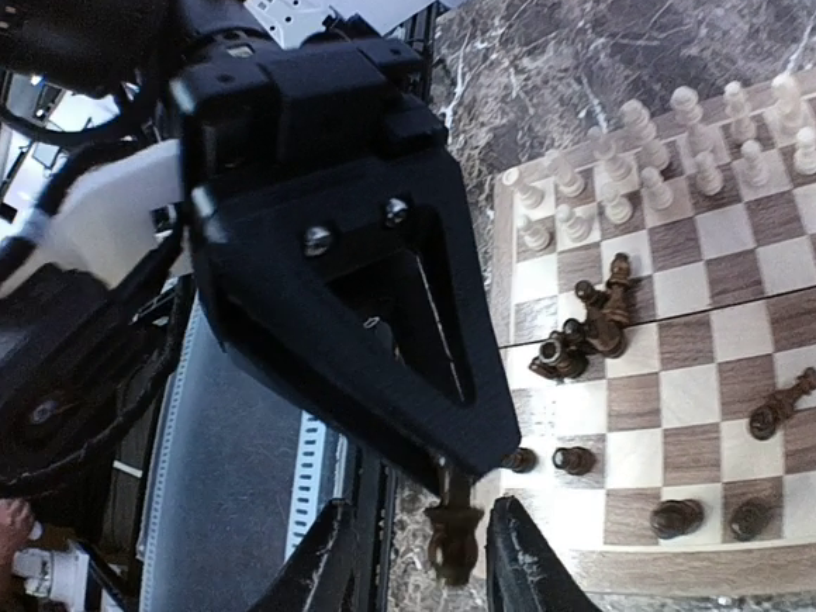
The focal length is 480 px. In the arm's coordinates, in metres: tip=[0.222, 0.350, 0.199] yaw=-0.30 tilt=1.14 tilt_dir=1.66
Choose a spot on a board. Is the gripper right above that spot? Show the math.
Board: at (760, 280)
Spot straight below the gripper: (458, 522)
Offset right in the image ≈ 0.090 m
Offset up in the image ≈ 0.101 m
Image right, in the arm's axes = (cos(yaw), sin(yaw)) = (cos(-0.30), sin(-0.30)) = (0.955, -0.296)
Image up, in the arm's axes = (-sin(yaw), cos(yaw)) = (0.296, 0.955)
Move = offset right × image right + offset up × image up = 0.090 × (0.955, -0.296) + 0.101 × (0.296, 0.955) = (0.116, 0.070) m
Goal = tip + move = (0.222, 0.350) + (0.116, 0.070) = (0.338, 0.420) m
Length of the move = √(0.116² + 0.070²) = 0.135 m
Lined up (within 0.02 m)? 0.135 ≥ 0.02, so no
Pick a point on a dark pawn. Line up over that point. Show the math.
Dark pawn: at (676, 517)
Spot straight below the gripper: (458, 522)
Offset right in the image ≈ 0.028 m
Offset up in the image ≈ -0.004 m
Image right, in the arm's axes = (cos(yaw), sin(yaw)) = (cos(-0.30), sin(-0.30)) = (0.955, -0.296)
Image up, in the arm's axes = (-sin(yaw), cos(yaw)) = (0.296, 0.955)
Move = offset right × image right + offset up × image up = 0.028 × (0.955, -0.296) + (-0.004) × (0.296, 0.955) = (0.026, -0.012) m
Goal = tip + move = (0.222, 0.350) + (0.026, -0.012) = (0.248, 0.338) m
Length of the move = √(0.026² + (-0.012)²) = 0.029 m
Lined up before the move (within 0.02 m)? 0.029 ≥ 0.02, so no
